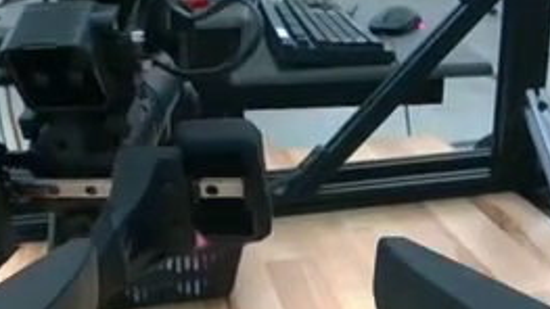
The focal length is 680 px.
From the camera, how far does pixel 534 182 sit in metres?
0.703

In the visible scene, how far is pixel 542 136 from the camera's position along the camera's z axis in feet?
2.195

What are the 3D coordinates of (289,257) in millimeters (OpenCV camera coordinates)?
(10, 90, 598)

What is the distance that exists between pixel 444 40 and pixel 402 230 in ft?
0.588

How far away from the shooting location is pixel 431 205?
689mm

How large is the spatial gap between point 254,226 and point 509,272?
12.85 inches

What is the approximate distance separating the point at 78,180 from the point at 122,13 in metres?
0.092

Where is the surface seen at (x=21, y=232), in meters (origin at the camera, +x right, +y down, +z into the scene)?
(-0.244, 0.076, 0.627)

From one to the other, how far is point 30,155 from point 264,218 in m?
0.120

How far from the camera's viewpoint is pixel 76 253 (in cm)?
9.5

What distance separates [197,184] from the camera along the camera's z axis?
1.021ft

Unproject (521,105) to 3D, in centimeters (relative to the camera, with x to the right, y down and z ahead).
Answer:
(23.1, -4.7, 68.4)

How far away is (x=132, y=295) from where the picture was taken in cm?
51.6

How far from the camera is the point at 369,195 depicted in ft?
2.259

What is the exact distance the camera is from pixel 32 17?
30.5 centimetres

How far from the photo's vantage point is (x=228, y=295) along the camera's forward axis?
21.31 inches

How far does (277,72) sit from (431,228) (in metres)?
0.382
